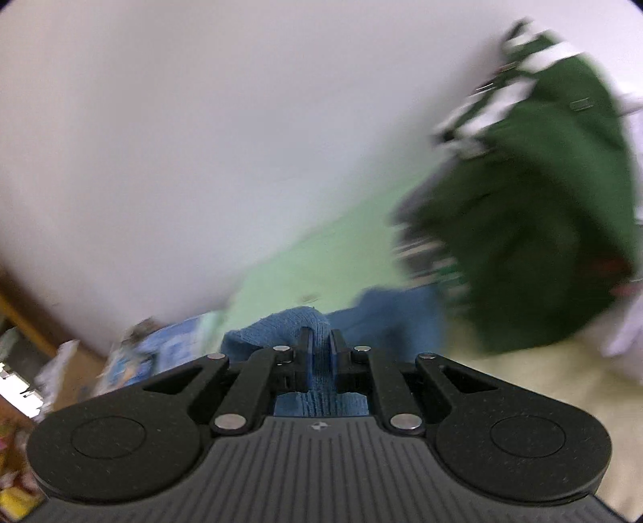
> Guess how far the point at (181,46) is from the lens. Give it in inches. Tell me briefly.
Seen from the camera, the point at (181,46) lies at a depth of 13.6in.
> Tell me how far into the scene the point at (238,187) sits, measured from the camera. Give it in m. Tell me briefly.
Measured from the camera, the point at (238,187) is 0.537m away.
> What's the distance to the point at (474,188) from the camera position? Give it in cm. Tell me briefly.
The range from the camera to the point at (474,188) is 24.9cm.
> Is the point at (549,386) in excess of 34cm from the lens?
nope
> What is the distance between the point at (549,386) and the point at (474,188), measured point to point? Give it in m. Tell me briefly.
Straight-line distance, the point at (549,386) to the point at (474,188): 0.186m.
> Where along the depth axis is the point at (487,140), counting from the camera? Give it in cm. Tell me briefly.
The range from the camera to the point at (487,140) is 22.7cm.
